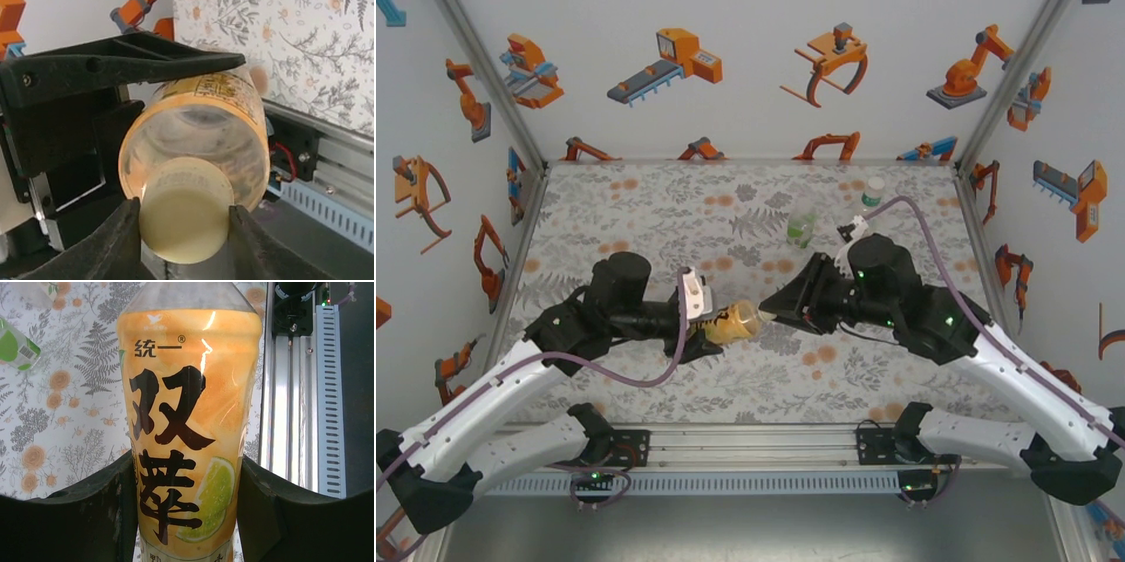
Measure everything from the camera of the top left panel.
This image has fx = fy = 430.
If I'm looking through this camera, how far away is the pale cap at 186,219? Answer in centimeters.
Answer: 13.5 cm
